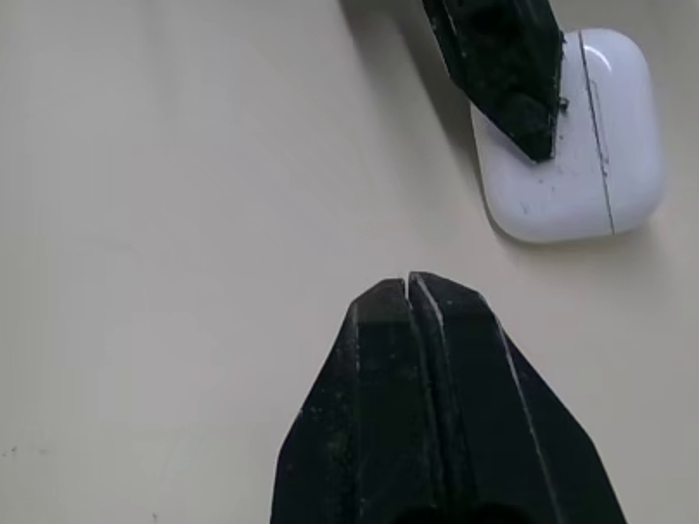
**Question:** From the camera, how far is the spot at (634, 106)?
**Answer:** 16.7 cm

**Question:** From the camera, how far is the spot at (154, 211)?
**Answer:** 18.3 cm

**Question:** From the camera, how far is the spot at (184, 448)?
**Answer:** 16.1 cm

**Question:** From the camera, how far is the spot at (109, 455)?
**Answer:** 16.0 cm

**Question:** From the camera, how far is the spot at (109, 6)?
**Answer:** 20.5 cm

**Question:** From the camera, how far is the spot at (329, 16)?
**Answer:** 20.8 cm

